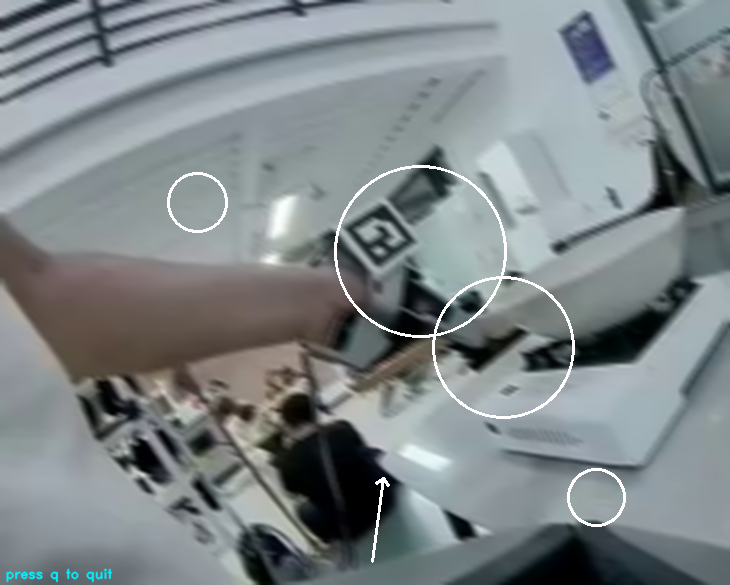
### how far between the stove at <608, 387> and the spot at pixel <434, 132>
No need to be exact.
4.6 m.

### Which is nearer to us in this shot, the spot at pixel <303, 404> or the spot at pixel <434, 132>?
The spot at pixel <303, 404>.

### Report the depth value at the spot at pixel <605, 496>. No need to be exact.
0.3 m.

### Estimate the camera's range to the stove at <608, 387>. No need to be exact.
0.4 m.

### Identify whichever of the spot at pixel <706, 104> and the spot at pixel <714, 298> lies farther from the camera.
The spot at pixel <706, 104>.

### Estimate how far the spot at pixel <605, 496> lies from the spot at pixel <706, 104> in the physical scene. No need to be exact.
3.0 m.

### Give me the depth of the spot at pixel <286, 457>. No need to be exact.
2.3 m.

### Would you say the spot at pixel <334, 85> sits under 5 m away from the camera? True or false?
True.

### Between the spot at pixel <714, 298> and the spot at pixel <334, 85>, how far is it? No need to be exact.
2.9 m.

